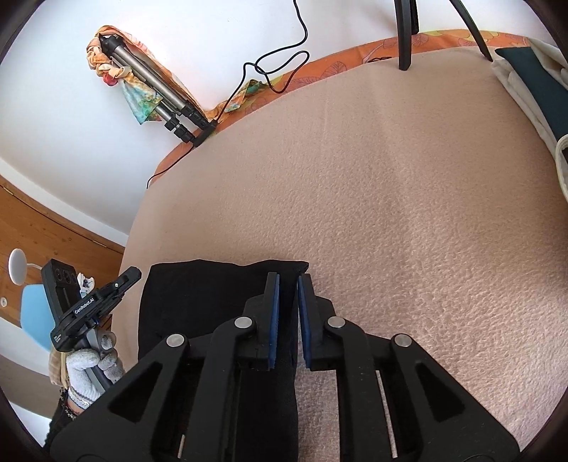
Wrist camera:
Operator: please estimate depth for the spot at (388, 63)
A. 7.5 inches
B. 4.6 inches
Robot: A.
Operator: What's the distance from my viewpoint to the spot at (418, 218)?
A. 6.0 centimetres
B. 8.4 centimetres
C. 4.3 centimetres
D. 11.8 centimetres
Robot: D.
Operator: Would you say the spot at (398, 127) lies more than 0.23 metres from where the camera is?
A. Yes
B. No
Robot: B.
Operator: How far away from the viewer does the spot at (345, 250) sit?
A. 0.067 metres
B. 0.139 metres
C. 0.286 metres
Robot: B.
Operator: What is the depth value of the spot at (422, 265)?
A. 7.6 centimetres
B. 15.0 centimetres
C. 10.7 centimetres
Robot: C.
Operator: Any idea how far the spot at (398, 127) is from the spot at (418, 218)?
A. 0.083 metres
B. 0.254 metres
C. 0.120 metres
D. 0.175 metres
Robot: A.
